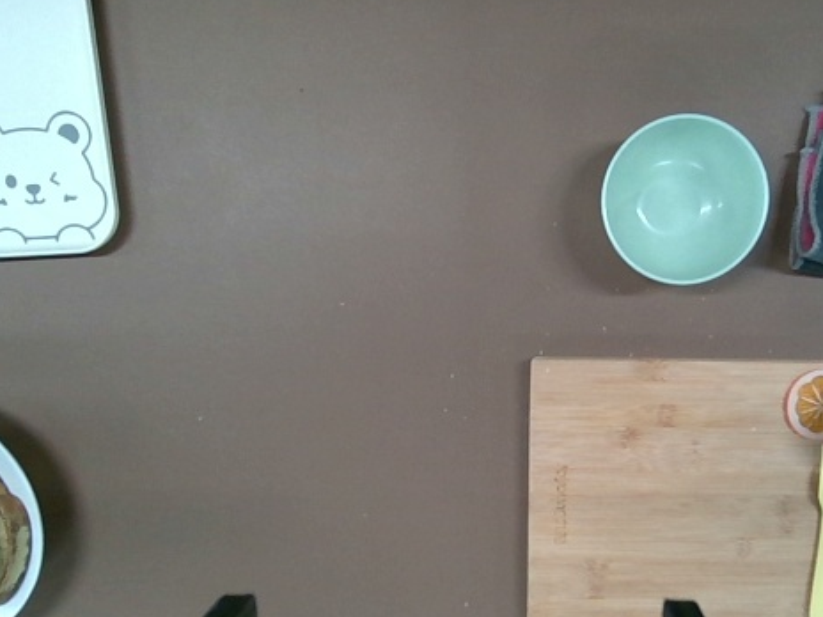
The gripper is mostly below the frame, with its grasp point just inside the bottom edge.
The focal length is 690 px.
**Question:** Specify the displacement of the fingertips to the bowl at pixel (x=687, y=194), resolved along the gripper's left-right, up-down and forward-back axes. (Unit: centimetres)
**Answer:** right by 14.9, then up by 14.9, then forward by 37.9

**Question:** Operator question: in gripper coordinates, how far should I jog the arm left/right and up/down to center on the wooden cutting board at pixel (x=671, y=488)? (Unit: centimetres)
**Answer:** right by 14.5, then down by 8.6

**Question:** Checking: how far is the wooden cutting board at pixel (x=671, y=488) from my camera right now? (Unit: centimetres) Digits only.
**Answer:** 56.2

